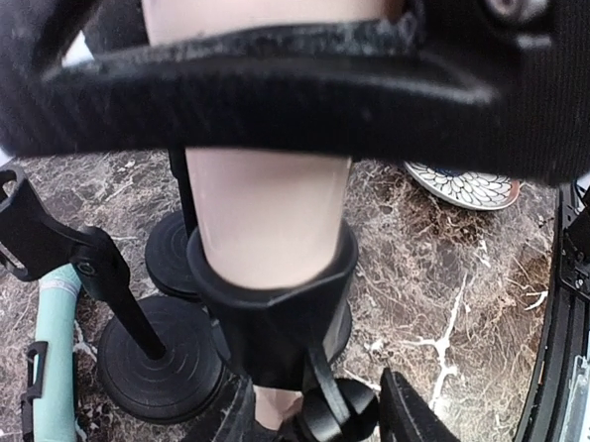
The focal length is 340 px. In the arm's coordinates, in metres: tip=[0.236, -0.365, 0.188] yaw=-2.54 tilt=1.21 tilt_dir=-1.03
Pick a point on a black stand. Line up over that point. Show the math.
Black stand: pixel (166, 258)
Where the gripper would land: (317, 390)
Gap right in the image ≈ -0.114 m
Gap up in the image ≈ 0.151 m
Image right, in the arm's axes = (cos(yaw), sin(yaw)) = (cos(-2.54), sin(-2.54)) = (-0.824, -0.566)
Image up, in the arm's axes = (-sin(yaw), cos(yaw)) = (0.566, -0.824)
Move = gap right × image right + gap up × image up = -0.114 × (-0.824, -0.566) + 0.151 × (0.566, -0.824) = (0.179, -0.060) m
Target = tip + move = (0.236, -0.365) + (0.179, -0.060) = (0.415, -0.425) m
Length of the move = √(0.179² + (-0.060)²) = 0.189 m
Lined up before moving (within 0.02 m)? 0.189 ≥ 0.02, so no
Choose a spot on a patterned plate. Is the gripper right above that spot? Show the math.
Patterned plate: pixel (472, 190)
Where the gripper would land: (317, 390)
Gap right in the image ≈ 0.257 m
Gap up in the image ≈ 0.310 m
Image right, in the arm's axes = (cos(yaw), sin(yaw)) = (cos(-2.54), sin(-2.54)) = (-0.824, -0.566)
Image up, in the arm's axes = (-sin(yaw), cos(yaw)) = (0.566, -0.824)
Move = gap right × image right + gap up × image up = 0.257 × (-0.824, -0.566) + 0.310 × (0.566, -0.824) = (-0.036, -0.401) m
Target = tip + move = (0.236, -0.365) + (-0.036, -0.401) = (0.200, -0.766) m
Length of the move = √((-0.036)² + (-0.401)²) = 0.403 m
Lined up (within 0.02 m)? 0.403 ≥ 0.02, so no
